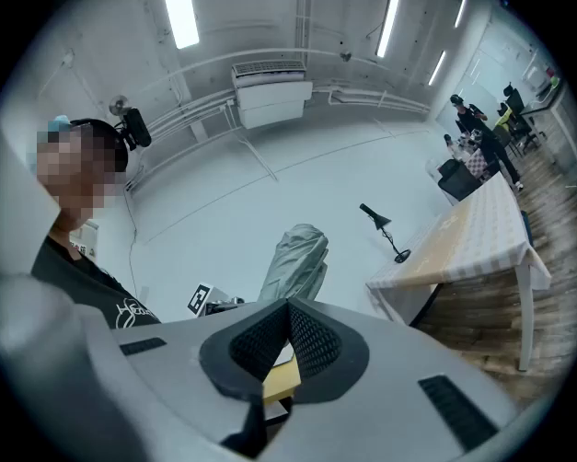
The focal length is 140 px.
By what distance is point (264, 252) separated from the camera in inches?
45.35

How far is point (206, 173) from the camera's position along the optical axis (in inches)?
57.85

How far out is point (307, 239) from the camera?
20.9 cm

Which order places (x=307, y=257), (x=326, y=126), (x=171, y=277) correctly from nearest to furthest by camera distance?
(x=307, y=257) → (x=171, y=277) → (x=326, y=126)

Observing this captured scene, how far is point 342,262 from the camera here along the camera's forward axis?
44.82 inches

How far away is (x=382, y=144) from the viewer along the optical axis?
73.44 inches

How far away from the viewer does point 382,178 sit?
1.551 m

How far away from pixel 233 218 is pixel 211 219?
230 millimetres

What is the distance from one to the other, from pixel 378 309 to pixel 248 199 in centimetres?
157.8

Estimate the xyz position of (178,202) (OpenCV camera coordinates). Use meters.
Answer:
(-1.241, -0.328, 1.323)

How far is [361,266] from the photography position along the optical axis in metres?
1.128

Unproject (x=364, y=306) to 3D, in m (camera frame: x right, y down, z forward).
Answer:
(0.639, 0.637, 0.998)

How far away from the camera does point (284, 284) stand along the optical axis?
180 millimetres

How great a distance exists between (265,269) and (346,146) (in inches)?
76.66

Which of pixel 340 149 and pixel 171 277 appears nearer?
pixel 171 277

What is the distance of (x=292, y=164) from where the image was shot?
1551 millimetres

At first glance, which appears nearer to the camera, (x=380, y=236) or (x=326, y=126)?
(x=380, y=236)

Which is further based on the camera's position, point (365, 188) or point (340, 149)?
point (340, 149)

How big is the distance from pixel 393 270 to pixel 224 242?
1360mm

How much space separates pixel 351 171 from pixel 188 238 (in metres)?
1.962

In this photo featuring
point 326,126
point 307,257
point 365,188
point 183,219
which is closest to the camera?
point 307,257

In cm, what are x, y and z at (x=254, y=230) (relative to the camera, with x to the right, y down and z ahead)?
(-30.4, -0.4, 122.3)

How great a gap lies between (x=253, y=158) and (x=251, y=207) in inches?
27.82
